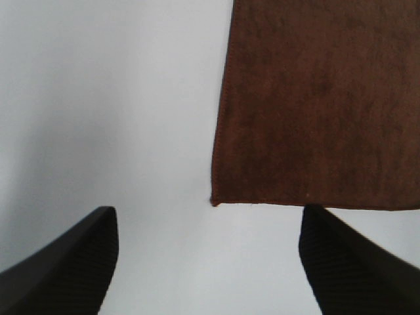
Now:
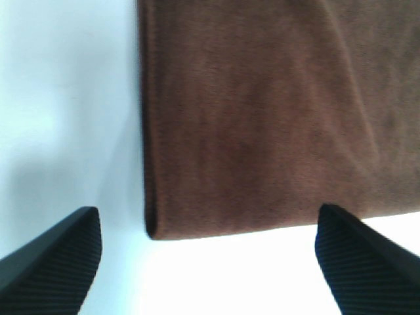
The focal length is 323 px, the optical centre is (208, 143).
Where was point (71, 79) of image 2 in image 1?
out of view
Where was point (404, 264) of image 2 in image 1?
on the gripper
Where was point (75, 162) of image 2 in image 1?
out of view
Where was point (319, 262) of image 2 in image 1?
on the gripper
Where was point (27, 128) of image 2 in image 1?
out of view
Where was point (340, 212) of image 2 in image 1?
on the gripper
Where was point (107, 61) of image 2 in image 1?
out of view
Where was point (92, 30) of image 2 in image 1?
out of view
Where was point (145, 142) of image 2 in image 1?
out of view
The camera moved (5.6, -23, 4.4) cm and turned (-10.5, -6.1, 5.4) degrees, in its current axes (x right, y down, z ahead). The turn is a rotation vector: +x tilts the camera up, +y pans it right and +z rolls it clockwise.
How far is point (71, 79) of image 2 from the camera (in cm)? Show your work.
Match in image 1: out of view, so can't triangulate
Depth by eye ≈ 15.4 cm
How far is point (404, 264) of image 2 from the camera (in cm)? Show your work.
Match in image 1: it moves with the camera, so can't triangulate
Depth by eye ≈ 7.9 cm
